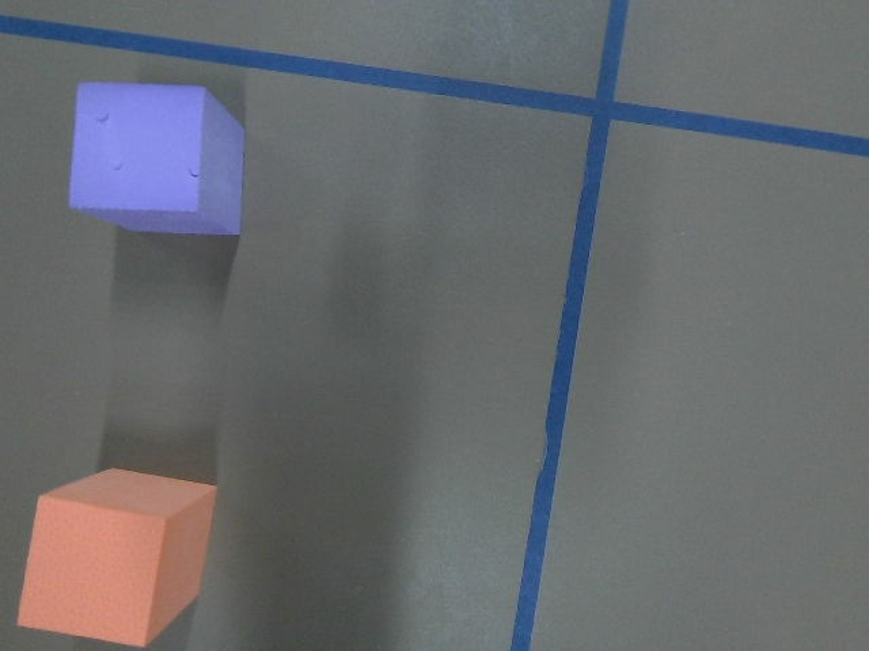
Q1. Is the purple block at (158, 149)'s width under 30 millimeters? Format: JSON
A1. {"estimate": false}

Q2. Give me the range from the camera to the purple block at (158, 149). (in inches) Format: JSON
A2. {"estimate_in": 11.6}

